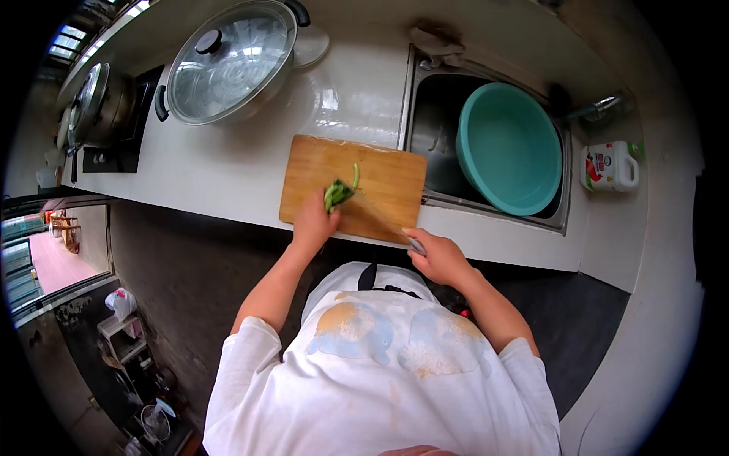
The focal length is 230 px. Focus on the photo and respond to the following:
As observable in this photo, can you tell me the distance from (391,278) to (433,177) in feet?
1.353

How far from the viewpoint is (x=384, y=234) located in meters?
0.519

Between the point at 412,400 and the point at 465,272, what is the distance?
239 mm

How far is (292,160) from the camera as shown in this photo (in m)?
0.489

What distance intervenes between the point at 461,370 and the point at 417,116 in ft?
2.298

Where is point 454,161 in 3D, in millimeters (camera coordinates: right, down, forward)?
(324, -221, 701)

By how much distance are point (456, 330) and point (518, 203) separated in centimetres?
44.8

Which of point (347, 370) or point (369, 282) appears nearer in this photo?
point (347, 370)

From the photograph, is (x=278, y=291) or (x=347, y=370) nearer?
(x=347, y=370)

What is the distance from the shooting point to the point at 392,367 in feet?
0.692

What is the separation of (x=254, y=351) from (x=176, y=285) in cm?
160.9

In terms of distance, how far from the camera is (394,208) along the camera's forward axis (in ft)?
1.633

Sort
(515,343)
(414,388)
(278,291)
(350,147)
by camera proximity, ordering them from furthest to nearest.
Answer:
(350,147) > (278,291) > (515,343) > (414,388)

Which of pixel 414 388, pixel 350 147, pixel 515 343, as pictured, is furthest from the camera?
pixel 350 147

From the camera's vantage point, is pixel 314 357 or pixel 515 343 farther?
pixel 515 343

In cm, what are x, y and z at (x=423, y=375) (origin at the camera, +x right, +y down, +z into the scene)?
(7.2, 15.7, 20.6)

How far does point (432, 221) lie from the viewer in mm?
505

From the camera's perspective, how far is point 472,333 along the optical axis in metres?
0.254

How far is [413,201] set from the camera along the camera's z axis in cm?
49.4

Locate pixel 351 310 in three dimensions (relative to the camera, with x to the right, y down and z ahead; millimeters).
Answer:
(-6, 105, 285)

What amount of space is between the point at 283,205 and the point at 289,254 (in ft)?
0.504

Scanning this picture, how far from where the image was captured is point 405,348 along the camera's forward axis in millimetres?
239

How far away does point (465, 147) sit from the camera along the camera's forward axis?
1.622 feet
